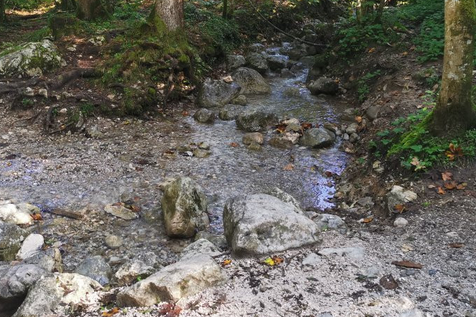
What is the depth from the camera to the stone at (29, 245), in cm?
399.0
